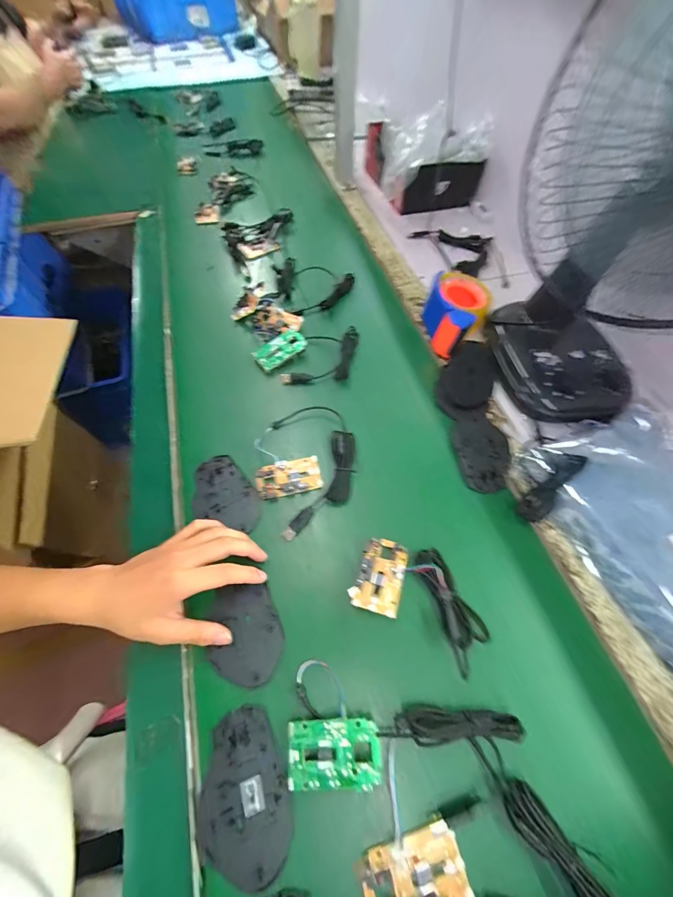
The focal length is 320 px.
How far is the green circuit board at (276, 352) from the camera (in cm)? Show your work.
Endpoints: (256, 364), (304, 336)
True span: about 8.6 cm
Span in pixels = sqrt((304 - 256)^2 + (364 - 336)^2) = 56 px
Distance from the camera = focal length * true span / span in pixels = 320 * 8.6 / 56 = 49.1 cm
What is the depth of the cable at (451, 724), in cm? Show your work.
Endpoints: (380, 728), (520, 741)
True span: about 12.4 cm
Span in pixels = sqrt((520 - 380)^2 + (741 - 728)^2) = 141 px
Distance from the camera = focal length * true span / span in pixels = 320 * 12.4 / 141 = 28.1 cm
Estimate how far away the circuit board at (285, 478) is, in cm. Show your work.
Endpoints: (255, 484), (320, 469)
True span: about 8.4 cm
Span in pixels = sqrt((320 - 255)^2 + (484 - 469)^2) = 67 px
Distance from the camera = focal length * true span / span in pixels = 320 * 8.4 / 67 = 40.1 cm
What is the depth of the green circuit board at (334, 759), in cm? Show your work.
Endpoints: (288, 754), (381, 754)
True span: about 8.1 cm
Span in pixels = 381 - 288 = 93 px
Distance from the camera = focal length * true span / span in pixels = 320 * 8.1 / 93 = 27.9 cm
